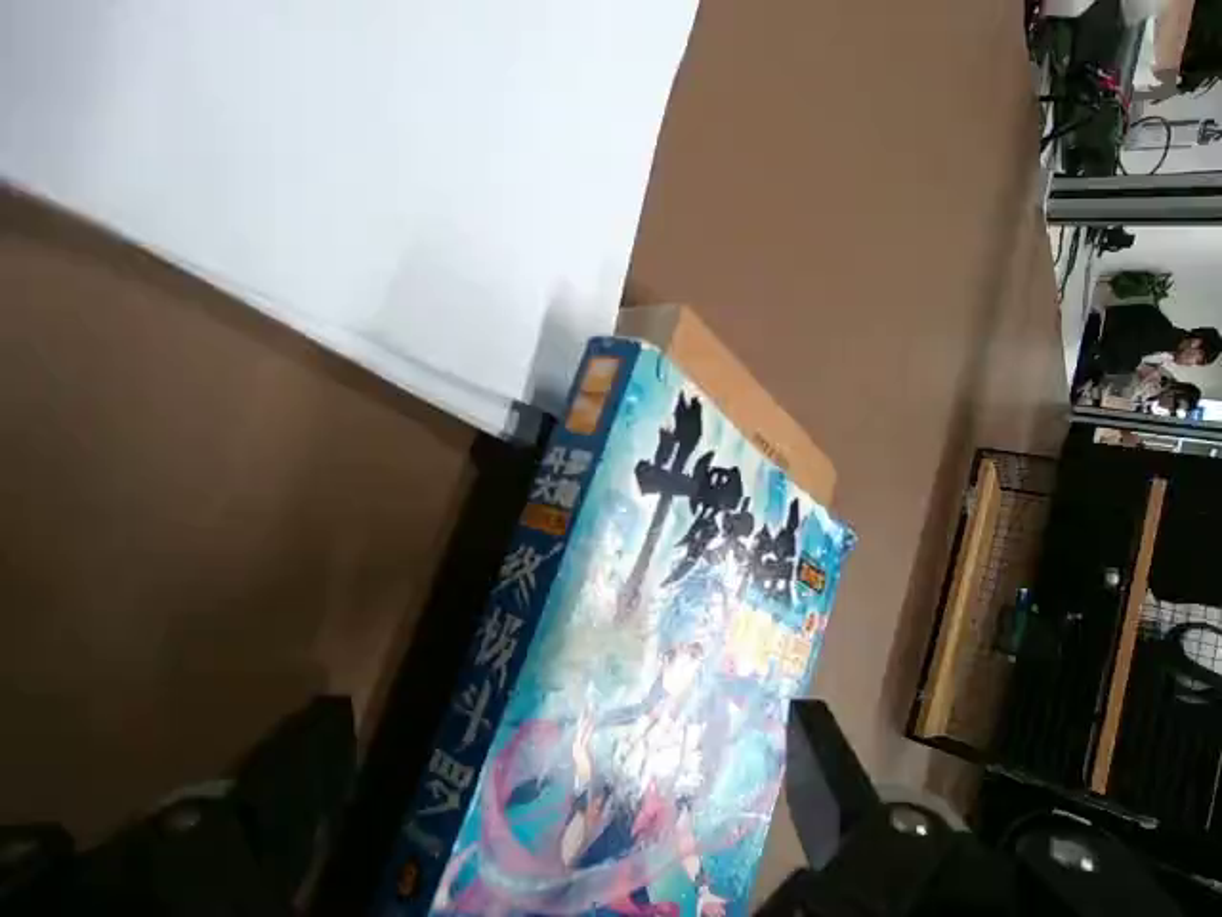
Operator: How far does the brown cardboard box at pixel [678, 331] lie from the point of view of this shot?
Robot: 19.8cm
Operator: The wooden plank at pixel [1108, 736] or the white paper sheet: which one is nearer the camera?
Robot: the white paper sheet
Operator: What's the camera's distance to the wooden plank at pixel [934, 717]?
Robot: 73.8cm
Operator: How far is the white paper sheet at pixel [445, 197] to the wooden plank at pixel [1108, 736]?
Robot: 73.0cm
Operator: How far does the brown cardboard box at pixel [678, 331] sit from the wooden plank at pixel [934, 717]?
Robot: 68.2cm
